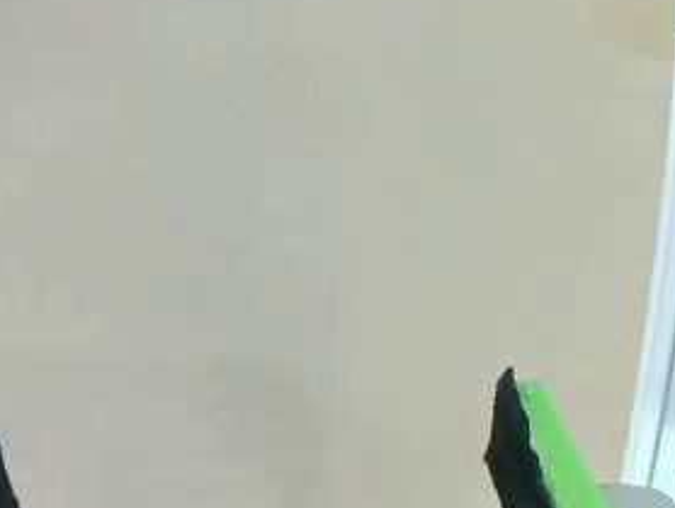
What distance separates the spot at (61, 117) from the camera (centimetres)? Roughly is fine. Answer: about 31 centimetres
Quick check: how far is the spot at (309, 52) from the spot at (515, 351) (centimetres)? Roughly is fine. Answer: about 15 centimetres
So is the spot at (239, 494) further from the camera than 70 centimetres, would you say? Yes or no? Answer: no
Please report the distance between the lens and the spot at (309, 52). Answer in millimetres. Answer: about 322 millimetres
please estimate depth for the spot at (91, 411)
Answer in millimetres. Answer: about 337 millimetres
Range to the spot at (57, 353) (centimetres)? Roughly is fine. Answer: about 33 centimetres
